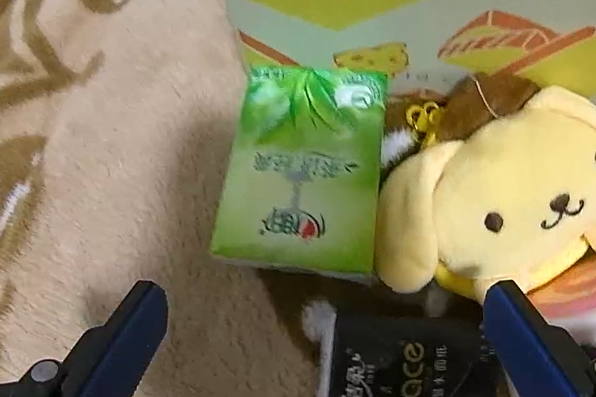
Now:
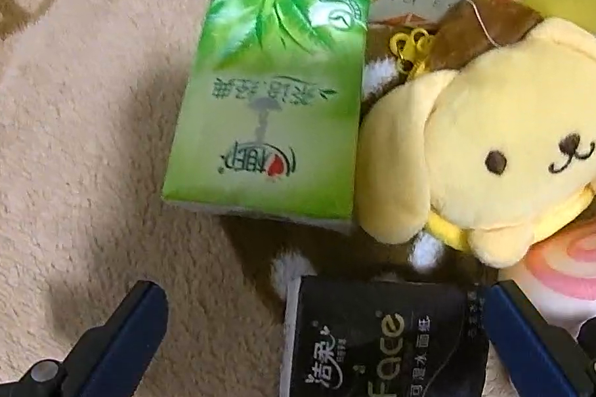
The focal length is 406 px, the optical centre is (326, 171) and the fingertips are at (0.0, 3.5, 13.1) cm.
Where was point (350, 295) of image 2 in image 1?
[378, 327]
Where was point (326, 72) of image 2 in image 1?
[350, 148]
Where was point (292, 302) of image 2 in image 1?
[328, 335]
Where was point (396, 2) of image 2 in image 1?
[411, 80]
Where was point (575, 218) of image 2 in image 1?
[570, 265]
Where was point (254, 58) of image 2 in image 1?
[288, 135]
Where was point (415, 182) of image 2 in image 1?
[425, 240]
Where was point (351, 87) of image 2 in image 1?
[371, 161]
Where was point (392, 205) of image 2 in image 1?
[405, 259]
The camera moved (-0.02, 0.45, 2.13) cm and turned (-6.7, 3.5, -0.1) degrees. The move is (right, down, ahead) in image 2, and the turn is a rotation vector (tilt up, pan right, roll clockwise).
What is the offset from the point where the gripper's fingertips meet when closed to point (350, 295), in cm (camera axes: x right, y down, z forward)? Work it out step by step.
In image 1: (378, 327)
Lens distortion: too large to triangulate
Estimated depth ≈ 10.6 cm
Right of the camera ≈ 0.7 cm
Down from the camera ≈ 3.4 cm
From the fingertips = (right, down, depth) - fingertips = (0.7, 3.4, 10.6) - (0.0, 3.5, 13.1) = (0.7, -0.1, -2.5) cm
Between the fingers? yes
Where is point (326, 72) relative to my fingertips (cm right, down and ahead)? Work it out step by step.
In image 1: (350, 148)
Lens distortion: small
Corrected for the turn = (350, 148) rotated by (6.7, -3.5, 0.1) degrees = (325, 100)
Shift in y = 100 - 72 = 28 px
Pixels from centre = 100 - 171 = -71 px
Depth = (focal length · move down - pixels from centre · move ahead) / shift = (406 · 0.45 - (-71) · 2.13) / 28 = (182.7 - (-151.23)) / 28 = 333.93 / 28 = 11.9 cm
Right of the camera = (x - centre x) · depth / focal length = (326 - 326) · 11.9 / 406 = 0.0 cm
Down from the camera = (y - centre y) · depth / focal length = (72 - 171) · 11.9 / 406 = -2.9 cm
From the fingertips = (right, down, depth) - fingertips = (0.0, -2.9, 11.9) - (0.0, 3.5, 13.1) = (0.0, -6.4, -1.2) cm
Between the fingers? no
